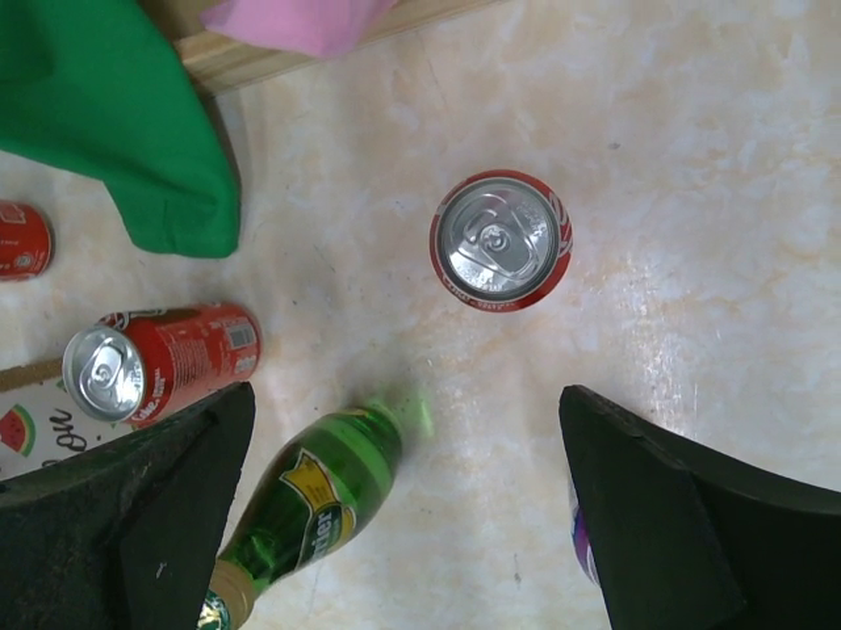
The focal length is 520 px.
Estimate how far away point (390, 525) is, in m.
0.374
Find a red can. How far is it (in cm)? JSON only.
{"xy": [24, 230], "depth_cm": 38.7}
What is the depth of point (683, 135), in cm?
30.4
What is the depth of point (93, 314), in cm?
41.3
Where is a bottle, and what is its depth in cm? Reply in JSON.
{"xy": [325, 486], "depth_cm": 26.0}
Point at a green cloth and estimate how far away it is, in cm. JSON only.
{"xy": [100, 104], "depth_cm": 31.5}
